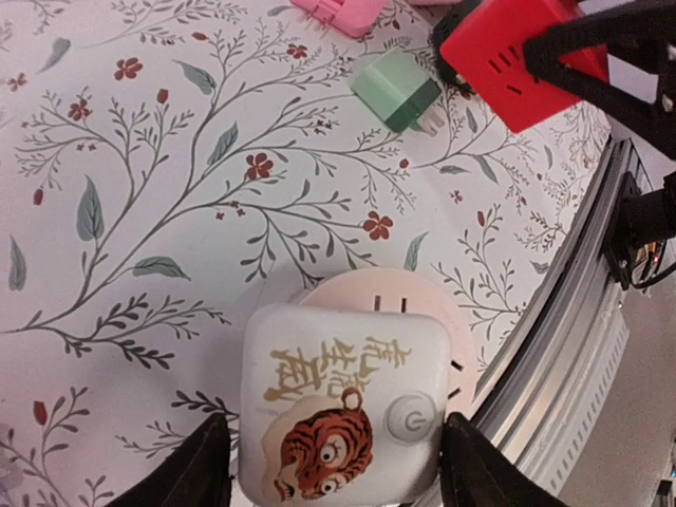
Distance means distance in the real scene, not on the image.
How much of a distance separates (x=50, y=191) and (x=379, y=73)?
19.0 cm

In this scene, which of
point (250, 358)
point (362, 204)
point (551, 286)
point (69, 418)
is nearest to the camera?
point (250, 358)

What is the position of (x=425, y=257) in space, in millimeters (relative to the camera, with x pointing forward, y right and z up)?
(212, 54, -5)

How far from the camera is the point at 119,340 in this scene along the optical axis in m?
0.137

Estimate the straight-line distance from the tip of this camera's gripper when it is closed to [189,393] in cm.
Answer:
8.5

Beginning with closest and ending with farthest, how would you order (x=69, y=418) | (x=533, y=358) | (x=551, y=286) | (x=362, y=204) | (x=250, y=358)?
(x=250, y=358)
(x=69, y=418)
(x=362, y=204)
(x=533, y=358)
(x=551, y=286)

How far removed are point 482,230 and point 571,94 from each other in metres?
0.124

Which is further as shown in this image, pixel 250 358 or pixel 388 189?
pixel 388 189

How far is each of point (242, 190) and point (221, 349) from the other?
78 mm

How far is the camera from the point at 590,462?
0.835ft

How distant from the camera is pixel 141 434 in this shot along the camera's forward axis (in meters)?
0.131

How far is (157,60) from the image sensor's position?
168mm

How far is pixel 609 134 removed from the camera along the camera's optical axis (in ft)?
1.451

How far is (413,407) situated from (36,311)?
0.160 m

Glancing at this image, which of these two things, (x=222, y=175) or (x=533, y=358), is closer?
(x=222, y=175)

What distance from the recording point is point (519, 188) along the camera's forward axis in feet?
0.878

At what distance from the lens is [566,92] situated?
12.7cm

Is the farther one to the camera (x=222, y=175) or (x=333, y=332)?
(x=222, y=175)

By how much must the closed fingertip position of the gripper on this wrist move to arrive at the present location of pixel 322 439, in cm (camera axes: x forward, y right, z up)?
(-1.3, -0.3, 0.6)

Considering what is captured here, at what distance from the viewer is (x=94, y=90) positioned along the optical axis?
15.0cm

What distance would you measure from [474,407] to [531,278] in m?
0.110

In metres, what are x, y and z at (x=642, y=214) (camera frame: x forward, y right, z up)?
(0.322, 0.369, 0.040)

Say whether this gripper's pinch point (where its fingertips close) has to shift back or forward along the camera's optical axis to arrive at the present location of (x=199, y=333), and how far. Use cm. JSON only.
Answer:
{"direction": "forward", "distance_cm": 6.0}

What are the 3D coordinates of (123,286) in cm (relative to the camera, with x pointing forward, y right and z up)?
(14.2, -9.5, -1.7)

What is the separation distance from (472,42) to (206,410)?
205mm

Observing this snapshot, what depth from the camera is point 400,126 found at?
0.215 metres

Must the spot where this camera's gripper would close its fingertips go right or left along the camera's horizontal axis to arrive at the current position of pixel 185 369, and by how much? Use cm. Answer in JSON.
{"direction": "left", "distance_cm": 6.8}
